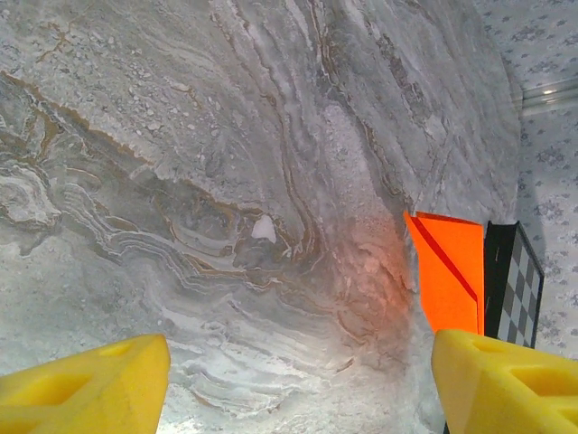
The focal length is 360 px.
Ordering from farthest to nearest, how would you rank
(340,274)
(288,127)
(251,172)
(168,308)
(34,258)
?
(340,274)
(288,127)
(251,172)
(168,308)
(34,258)

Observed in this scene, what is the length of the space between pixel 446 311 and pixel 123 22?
1.056 feet

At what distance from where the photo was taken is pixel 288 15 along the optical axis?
0.263m

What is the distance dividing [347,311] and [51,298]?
0.220 m

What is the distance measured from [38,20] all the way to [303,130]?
17.0 cm

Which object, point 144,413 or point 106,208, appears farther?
point 106,208

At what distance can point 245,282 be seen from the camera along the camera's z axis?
0.234 metres

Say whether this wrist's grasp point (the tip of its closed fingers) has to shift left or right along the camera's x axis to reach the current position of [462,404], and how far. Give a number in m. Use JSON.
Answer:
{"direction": "right", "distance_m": 0.036}

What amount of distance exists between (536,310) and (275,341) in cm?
54.2

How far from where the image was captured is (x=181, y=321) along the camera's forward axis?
0.203 m

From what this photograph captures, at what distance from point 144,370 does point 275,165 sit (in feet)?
0.620

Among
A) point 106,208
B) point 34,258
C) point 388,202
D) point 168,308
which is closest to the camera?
point 34,258

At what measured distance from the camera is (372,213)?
1.099 ft

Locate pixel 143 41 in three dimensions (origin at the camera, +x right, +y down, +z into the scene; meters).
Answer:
(-0.081, -0.095, 0.189)

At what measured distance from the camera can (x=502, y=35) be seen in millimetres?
609

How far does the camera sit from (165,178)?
0.648 ft

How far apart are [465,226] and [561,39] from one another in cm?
54.3

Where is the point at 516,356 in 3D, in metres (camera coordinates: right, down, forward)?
(0.046, 0.029, 0.073)

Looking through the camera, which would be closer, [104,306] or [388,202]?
[104,306]

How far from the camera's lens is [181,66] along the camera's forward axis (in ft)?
0.670

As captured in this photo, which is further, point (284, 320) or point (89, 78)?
point (284, 320)

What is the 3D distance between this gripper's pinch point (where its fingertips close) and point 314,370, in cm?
20.5

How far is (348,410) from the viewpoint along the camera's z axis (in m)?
0.308

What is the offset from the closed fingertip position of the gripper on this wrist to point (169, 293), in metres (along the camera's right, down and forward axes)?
(-0.071, 0.007, 0.105)

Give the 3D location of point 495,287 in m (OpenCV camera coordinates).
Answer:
(0.282, 0.097, 0.491)

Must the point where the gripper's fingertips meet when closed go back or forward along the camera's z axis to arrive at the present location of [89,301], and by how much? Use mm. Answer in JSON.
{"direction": "forward", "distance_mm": 78}

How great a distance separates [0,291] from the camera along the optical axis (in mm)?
147
